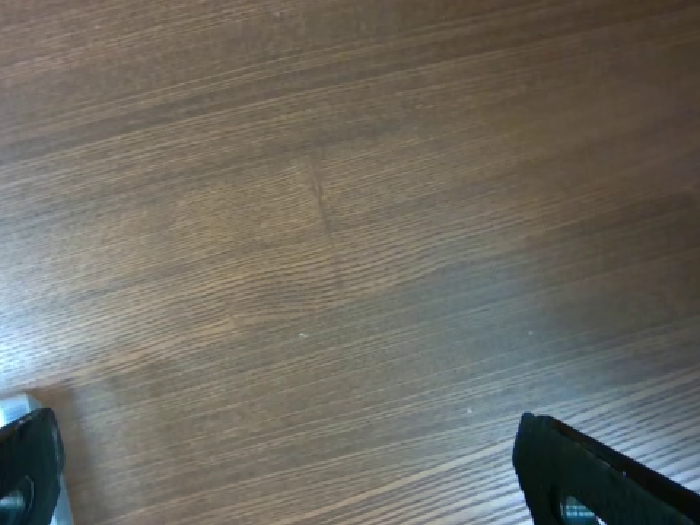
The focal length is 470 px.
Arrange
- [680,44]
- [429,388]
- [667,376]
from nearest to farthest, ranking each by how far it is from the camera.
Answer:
[429,388] → [667,376] → [680,44]

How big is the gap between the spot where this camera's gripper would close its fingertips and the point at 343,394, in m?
0.217

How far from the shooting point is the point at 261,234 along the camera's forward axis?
0.307 m

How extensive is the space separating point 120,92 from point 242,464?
25.5 centimetres

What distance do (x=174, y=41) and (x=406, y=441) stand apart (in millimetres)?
309

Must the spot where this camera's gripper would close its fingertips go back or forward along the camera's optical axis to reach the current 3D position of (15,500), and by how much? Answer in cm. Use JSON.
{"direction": "back", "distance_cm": 1.9}

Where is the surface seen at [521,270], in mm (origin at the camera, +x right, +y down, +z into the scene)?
(116, 5, 337)

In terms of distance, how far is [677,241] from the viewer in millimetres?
361

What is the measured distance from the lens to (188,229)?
11.78 inches

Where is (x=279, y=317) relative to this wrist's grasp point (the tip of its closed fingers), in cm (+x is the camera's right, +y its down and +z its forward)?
(-3.6, 0.1, 20.9)

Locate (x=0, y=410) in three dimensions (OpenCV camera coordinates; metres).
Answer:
(-0.193, 0.082, 0.241)

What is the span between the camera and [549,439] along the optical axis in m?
0.088

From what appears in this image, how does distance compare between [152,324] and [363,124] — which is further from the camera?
[363,124]

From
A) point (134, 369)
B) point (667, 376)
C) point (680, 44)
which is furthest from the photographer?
point (680, 44)

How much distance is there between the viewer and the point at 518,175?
1.132 ft

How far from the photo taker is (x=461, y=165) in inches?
13.32

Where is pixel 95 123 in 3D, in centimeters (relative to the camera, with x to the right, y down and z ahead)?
(-16.9, -9.2, 29.6)

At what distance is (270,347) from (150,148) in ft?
0.503

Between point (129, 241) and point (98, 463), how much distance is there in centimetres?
13.8

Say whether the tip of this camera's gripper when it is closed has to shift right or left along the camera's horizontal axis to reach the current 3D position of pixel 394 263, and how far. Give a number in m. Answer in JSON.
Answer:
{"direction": "right", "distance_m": 0.039}

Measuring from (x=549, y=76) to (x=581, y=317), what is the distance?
0.174 m

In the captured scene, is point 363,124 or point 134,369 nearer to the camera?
point 134,369

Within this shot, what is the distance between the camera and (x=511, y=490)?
31.7 cm

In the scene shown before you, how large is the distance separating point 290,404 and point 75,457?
135 millimetres

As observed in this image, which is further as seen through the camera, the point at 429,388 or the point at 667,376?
the point at 667,376

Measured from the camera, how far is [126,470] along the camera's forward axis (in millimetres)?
276

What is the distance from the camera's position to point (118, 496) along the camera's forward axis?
0.896ft
